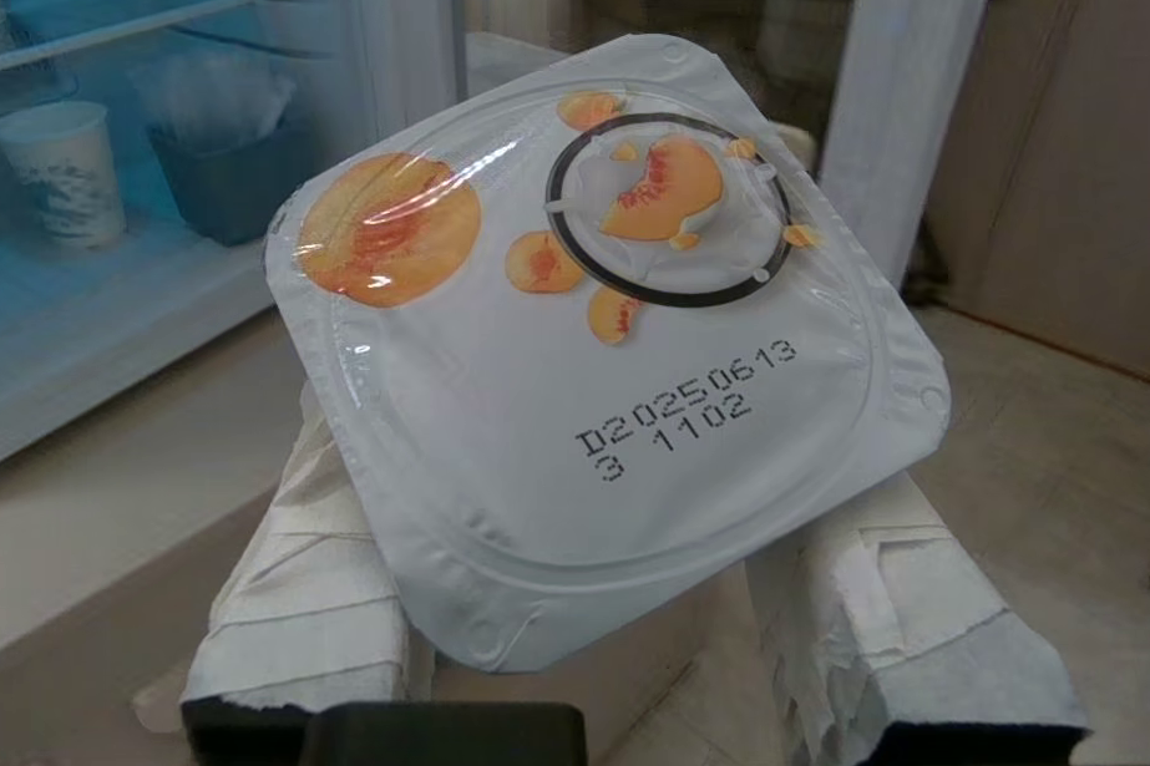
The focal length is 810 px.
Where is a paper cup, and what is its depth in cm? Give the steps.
Pixel: (60, 174)
Opposite edges: (46, 104), (70, 247)
Size in pixels = √((70 − 46)² + (247 − 104)²) = 145 px
True size ≈ 10.0 cm
Distance from the camera = focal length × true size / size in pixels = 810 × 10.0 / 145 = 55.9 cm
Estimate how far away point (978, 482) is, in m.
1.486
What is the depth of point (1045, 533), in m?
1.413
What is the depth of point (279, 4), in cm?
58.4
